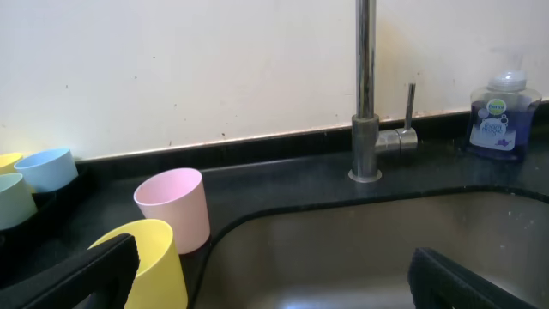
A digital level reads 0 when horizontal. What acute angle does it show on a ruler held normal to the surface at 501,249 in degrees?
about 15 deg
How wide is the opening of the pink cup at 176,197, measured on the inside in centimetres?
about 7 cm
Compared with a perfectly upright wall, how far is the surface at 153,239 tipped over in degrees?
about 20 deg
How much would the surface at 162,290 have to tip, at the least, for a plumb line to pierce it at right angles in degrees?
about 88 deg
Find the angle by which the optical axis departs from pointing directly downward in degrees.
about 64 deg
